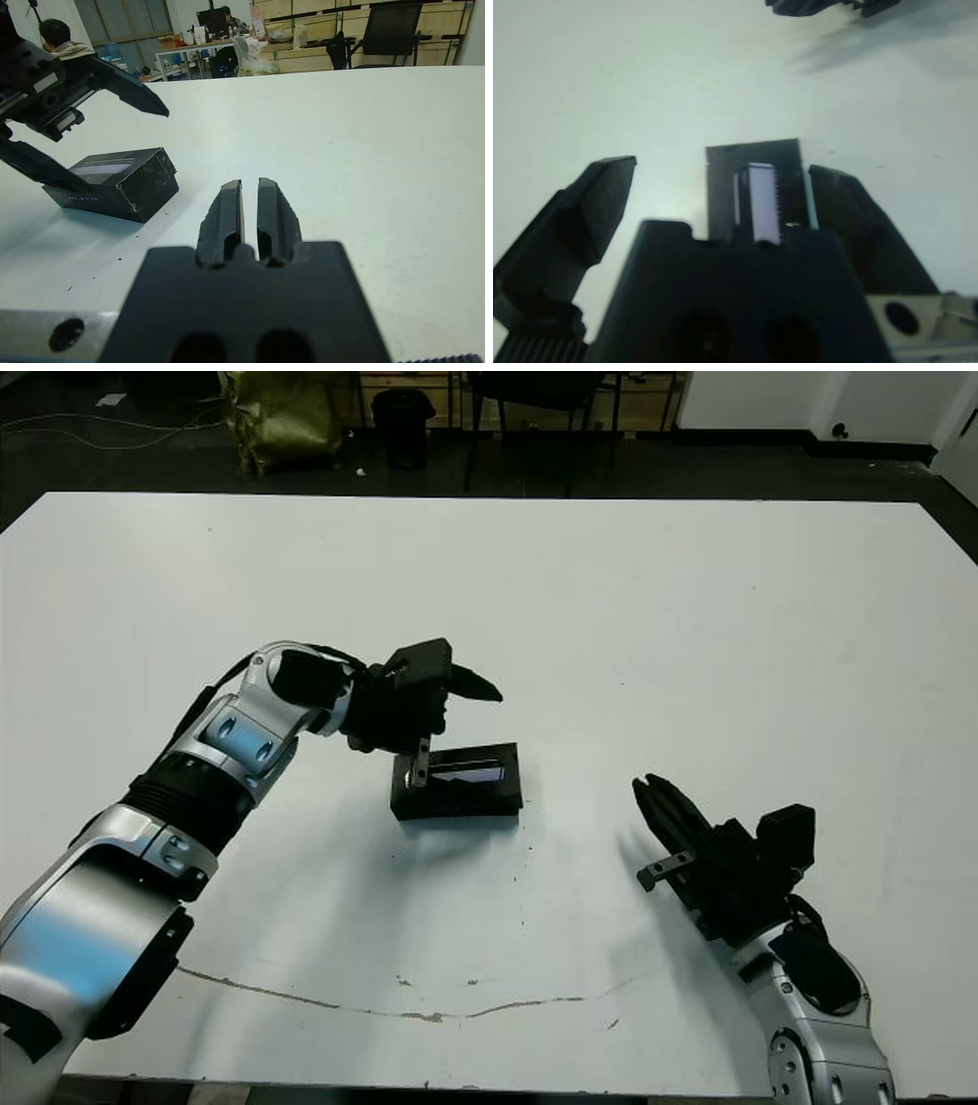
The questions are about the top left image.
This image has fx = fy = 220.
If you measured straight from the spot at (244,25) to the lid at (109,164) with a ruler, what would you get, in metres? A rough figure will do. 4.23
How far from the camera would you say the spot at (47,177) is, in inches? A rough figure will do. 6
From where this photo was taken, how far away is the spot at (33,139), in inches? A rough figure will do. 17
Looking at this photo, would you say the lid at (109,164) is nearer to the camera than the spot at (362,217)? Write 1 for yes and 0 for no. 0
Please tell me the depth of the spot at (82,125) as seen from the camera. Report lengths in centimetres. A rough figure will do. 46
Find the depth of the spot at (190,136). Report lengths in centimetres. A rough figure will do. 33
